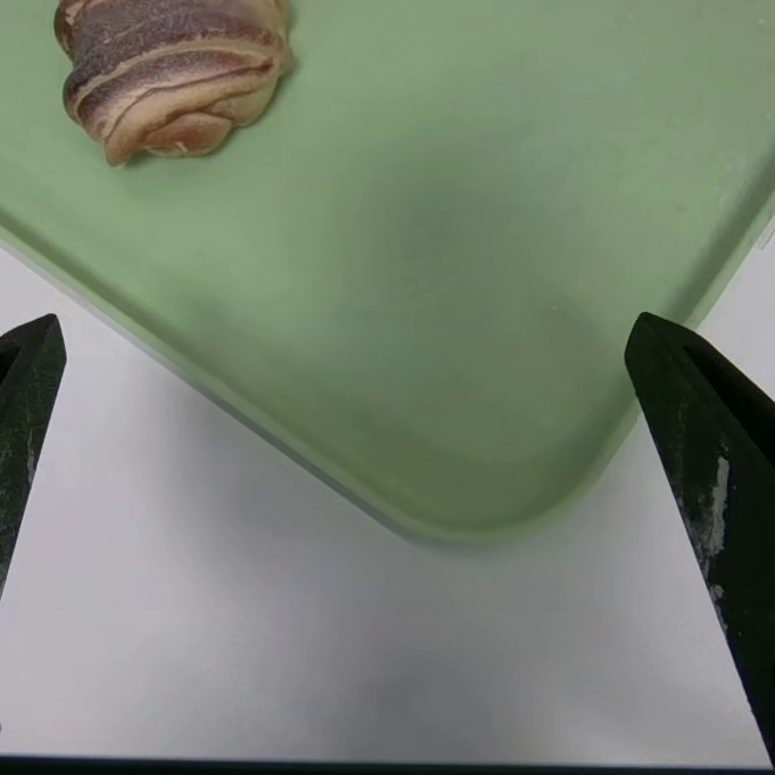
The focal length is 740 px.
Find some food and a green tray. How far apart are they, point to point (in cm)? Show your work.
Food: at (168, 19), depth ≈ 19.2 cm
Green tray: at (513, 170), depth ≈ 20.6 cm
Difference in the image plane ≈ 10.1 cm
Depth difference = 20.6 − 19.2 = 1.4 cm
Distance = √(difference in the image plane² + depth difference²) = √(10.1² + 1.4²) = 10.2 cm
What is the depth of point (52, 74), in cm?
25.1
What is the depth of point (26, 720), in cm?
20.3
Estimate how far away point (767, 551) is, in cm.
8.0
